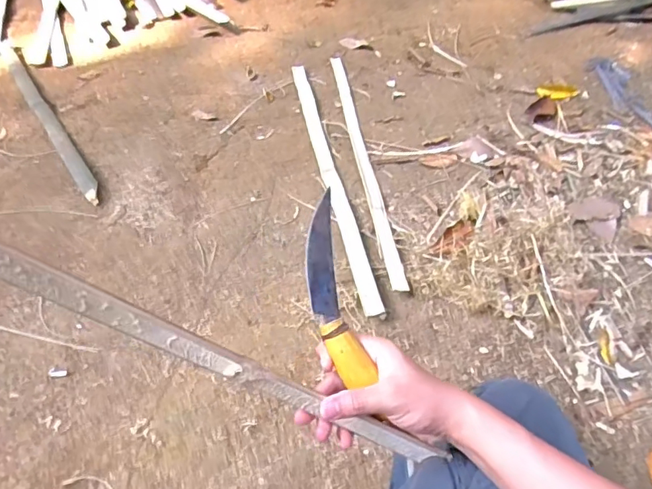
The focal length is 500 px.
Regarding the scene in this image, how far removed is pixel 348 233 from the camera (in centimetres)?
103.9

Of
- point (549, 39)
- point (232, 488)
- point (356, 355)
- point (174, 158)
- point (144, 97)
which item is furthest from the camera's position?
point (549, 39)

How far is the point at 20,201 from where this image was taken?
1136 millimetres

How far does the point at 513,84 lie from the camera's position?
1.45 metres

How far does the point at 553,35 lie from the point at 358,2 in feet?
2.27

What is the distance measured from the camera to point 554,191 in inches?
43.57

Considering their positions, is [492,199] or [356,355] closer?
[356,355]

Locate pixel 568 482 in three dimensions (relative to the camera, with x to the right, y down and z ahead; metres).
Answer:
(0.185, 0.181, 0.384)

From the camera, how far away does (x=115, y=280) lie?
38.82 inches

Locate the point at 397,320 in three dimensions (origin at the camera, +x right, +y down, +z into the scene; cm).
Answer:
(13.2, 13.9, 92.4)

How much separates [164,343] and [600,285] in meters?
0.86

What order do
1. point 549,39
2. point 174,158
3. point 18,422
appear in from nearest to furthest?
1. point 18,422
2. point 174,158
3. point 549,39

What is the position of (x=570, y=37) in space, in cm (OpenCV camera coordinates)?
(79.9, -67.8, 164.8)

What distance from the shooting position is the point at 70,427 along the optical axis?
80.7cm

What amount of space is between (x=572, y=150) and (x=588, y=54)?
56.8cm

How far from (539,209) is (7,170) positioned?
47.53 inches

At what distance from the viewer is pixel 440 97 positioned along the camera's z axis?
1.42 m

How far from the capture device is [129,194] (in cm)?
114.9

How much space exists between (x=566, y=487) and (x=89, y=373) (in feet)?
2.52

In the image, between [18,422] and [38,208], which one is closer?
[18,422]

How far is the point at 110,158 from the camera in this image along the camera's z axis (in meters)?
1.22

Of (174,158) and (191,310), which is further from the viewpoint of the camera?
(174,158)

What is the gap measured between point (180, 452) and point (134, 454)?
0.07 metres
